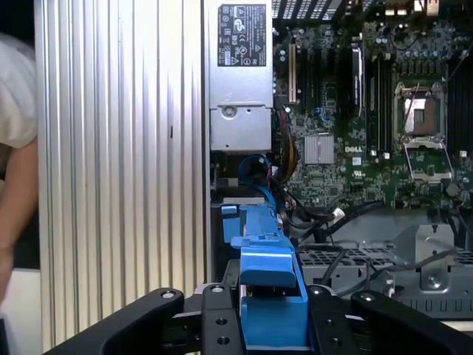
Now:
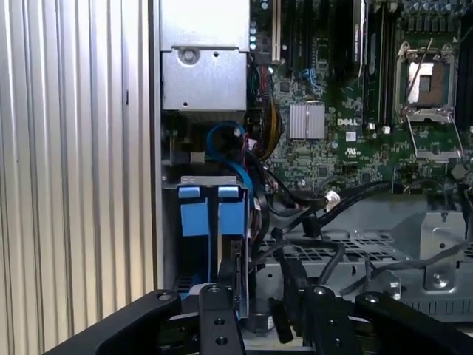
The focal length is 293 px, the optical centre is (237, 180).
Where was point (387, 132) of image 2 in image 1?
[387, 157]
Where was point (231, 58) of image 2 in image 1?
[260, 113]
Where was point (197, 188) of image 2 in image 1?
[235, 207]
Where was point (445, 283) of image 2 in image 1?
[438, 284]
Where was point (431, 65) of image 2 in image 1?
[423, 100]
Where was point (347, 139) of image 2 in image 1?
[354, 163]
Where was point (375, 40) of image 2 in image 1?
[373, 82]
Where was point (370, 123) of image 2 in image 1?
[372, 150]
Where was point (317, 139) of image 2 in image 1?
[328, 164]
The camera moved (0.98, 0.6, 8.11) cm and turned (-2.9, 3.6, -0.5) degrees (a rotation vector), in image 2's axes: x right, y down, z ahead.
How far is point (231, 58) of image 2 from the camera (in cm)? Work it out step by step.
Match in image 1: (260, 113)
Lens distortion: small
Corrected for the turn = (260, 113) rotated by (2.9, -3.6, 0.5) degrees = (242, 98)
Parallax in y = 98 - 58 = 40 px
Pixels from centre = 98 - 180 = -82 px
Depth = (focal length × move down - pixels from centre × move ahead) / parallax = (293 × 0.6 - (-82) × 8.11) / 40 = (175.8 - (-665.02)) / 40 = 840.82 / 40 = 21.0 cm
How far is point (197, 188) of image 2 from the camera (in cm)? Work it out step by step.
Match in image 1: (235, 207)
Lens distortion: small
Corrected for the turn = (235, 207) rotated by (2.9, -3.6, 0.5) degrees = (216, 192)
Parallax in x = 216 - 197 = 19 px
Pixels from centre = 216 - 237 = -21 px
Depth = (focal length × move right - pixels from centre × move ahead) / parallax = (293 × 0.98 - (-21) × 8.11) / 19 = (287.14 - (-170.31)) / 19 = 457.45 / 19 = 24.1 cm
